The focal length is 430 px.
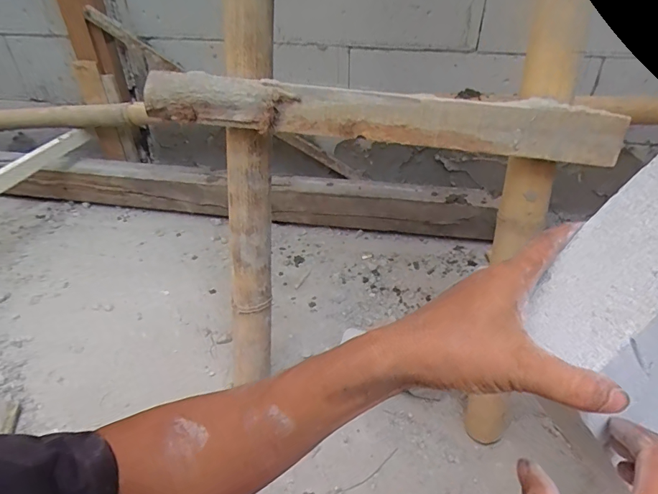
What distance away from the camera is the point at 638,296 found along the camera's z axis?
253 mm

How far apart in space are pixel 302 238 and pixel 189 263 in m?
0.313

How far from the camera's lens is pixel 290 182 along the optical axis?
3.940 ft

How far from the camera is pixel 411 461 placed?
2.340 feet

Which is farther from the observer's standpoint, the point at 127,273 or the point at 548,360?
the point at 127,273

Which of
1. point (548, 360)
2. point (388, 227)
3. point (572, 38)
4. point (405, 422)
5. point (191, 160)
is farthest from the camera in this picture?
point (191, 160)

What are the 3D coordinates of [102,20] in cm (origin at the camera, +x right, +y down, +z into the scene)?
(-59.5, -59.5, 112.7)

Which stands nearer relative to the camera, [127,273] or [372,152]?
[127,273]

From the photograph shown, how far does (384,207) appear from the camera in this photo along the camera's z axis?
1156mm

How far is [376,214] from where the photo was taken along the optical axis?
1.177 metres

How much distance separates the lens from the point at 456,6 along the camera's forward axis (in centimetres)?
101.7

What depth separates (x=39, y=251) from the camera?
3.899 ft

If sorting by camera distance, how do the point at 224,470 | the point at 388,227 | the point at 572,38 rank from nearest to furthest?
1. the point at 224,470
2. the point at 572,38
3. the point at 388,227

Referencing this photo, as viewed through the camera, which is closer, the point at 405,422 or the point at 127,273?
the point at 405,422

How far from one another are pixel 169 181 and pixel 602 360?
3.867 feet

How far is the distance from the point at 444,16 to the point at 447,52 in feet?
0.276

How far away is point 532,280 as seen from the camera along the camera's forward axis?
0.274 m

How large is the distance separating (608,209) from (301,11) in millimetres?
1028

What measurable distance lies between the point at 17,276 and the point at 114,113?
518 millimetres

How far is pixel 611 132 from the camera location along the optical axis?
49.6cm

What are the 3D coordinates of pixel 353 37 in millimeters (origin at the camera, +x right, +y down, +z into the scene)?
(62, -536, 1098)

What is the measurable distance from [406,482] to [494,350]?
0.541 m

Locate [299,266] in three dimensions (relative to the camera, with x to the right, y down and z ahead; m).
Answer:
(-0.076, 0.052, 1.119)
